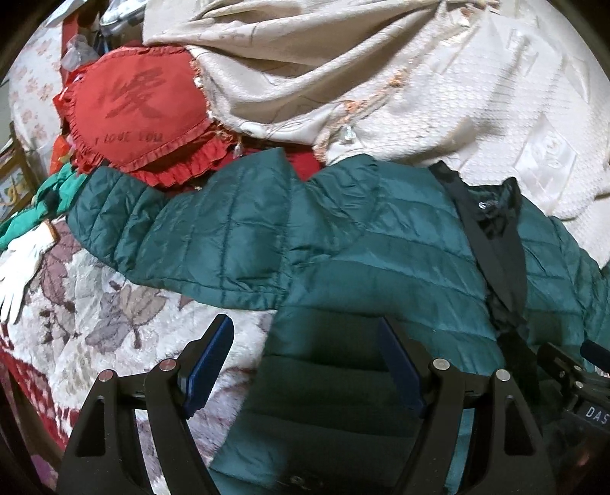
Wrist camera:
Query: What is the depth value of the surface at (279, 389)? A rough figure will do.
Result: 14 centimeters.
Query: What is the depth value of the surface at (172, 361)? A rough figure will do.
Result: 7 centimeters.
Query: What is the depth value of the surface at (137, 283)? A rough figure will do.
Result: 25 centimeters.
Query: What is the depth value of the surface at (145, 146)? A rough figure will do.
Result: 29 centimeters.
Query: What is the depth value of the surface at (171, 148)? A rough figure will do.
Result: 32 centimeters.
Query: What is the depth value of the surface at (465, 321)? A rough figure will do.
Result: 18 centimeters.
